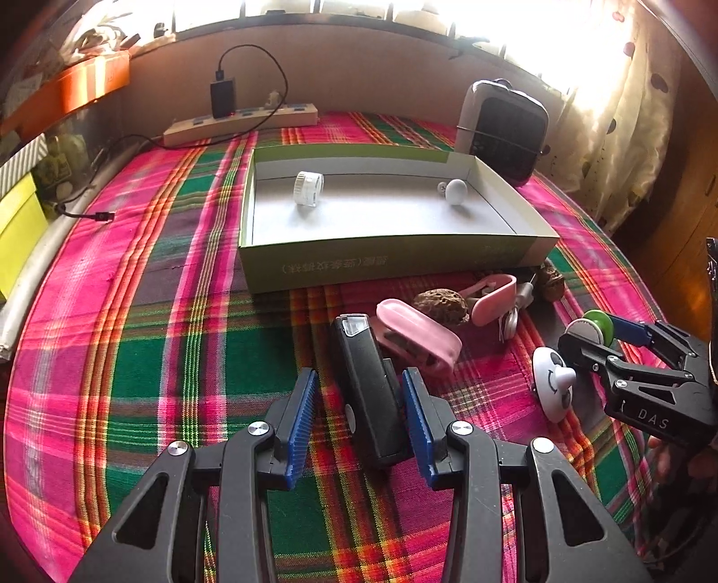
Would the woven plaid cloth at <148, 345> sit on the right once the photo is rotated through 180 degrees?

Yes

Listing the power strip and the pink plastic clip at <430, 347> by position from left to right, someone accidentally reversed the order. Which ended up last, the power strip or the pink plastic clip?

The power strip

If a photographer sorted just the power strip and the pink plastic clip into near and far layers, would the power strip go in the foreground or the background?

The background

Excluding the object nearer the left edge of the view, which one remains, the power strip or the pink plastic clip?

The pink plastic clip

To make the power strip as far from the camera as the pink plastic clip, which way would the power strip need to move, toward the camera or away from the camera?

Toward the camera

